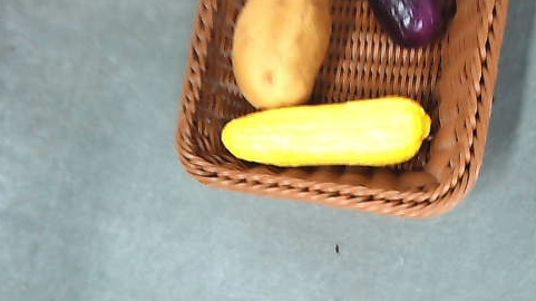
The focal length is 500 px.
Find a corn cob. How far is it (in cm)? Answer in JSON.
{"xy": [327, 132], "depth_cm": 31.1}
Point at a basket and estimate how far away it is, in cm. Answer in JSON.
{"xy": [327, 192], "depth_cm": 30.5}
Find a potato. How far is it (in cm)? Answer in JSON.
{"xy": [281, 36], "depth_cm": 31.1}
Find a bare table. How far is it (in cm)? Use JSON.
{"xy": [93, 182], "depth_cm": 41.3}
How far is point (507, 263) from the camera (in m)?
0.335
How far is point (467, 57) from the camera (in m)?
0.303
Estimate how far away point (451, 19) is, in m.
0.348
